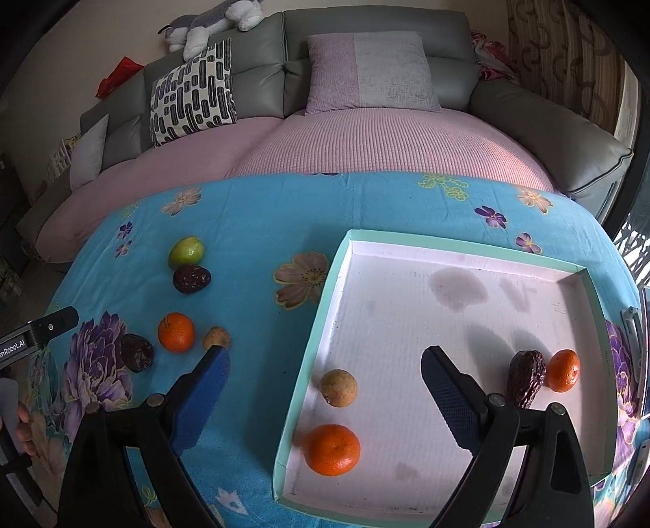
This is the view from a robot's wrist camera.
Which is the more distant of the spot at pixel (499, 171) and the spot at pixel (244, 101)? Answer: Of the pair the spot at pixel (499, 171) and the spot at pixel (244, 101), the one farther out is the spot at pixel (244, 101).
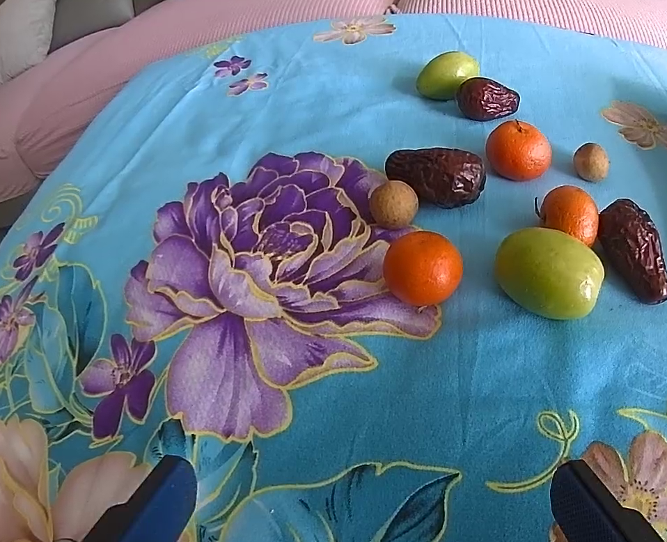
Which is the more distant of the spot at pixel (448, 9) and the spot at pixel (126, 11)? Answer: Of the pair the spot at pixel (448, 9) and the spot at pixel (126, 11), the one farther out is the spot at pixel (126, 11).
